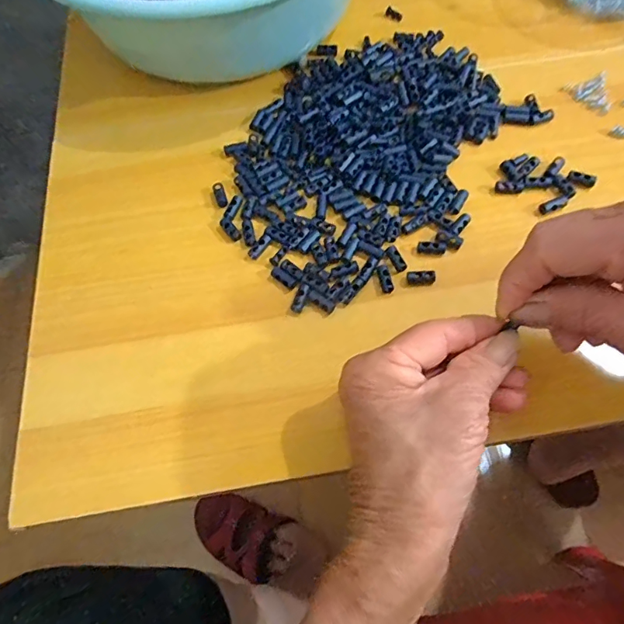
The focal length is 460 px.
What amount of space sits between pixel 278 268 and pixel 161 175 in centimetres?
12.8

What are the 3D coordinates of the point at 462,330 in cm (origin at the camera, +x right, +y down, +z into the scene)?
(7.5, 0.9, 23.0)

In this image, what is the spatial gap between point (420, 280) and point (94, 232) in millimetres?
236

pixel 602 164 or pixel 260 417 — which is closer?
pixel 260 417

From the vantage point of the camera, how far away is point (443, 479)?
0.611 ft

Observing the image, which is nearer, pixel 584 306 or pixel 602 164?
pixel 584 306

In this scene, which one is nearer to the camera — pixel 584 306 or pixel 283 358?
pixel 584 306

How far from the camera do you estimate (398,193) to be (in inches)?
13.03

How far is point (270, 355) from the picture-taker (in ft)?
0.96

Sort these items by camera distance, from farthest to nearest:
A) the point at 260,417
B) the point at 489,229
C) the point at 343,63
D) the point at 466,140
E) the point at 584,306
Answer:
the point at 343,63
the point at 466,140
the point at 489,229
the point at 260,417
the point at 584,306

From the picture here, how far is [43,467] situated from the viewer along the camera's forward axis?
262 millimetres

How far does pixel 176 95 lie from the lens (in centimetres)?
38.8

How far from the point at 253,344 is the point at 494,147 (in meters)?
0.24

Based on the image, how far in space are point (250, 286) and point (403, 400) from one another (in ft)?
0.48

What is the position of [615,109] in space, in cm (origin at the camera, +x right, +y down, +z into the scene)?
(23.7, -15.8, 36.0)

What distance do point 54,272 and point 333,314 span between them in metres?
0.20

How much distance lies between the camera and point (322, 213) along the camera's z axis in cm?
32.9

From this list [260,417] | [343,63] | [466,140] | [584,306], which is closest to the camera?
[584,306]

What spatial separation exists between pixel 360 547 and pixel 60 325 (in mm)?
235

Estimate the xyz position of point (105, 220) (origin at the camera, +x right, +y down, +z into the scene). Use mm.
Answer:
(-153, -67, 341)

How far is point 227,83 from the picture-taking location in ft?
1.30

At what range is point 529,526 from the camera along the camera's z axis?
67.4cm

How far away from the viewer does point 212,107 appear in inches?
15.11
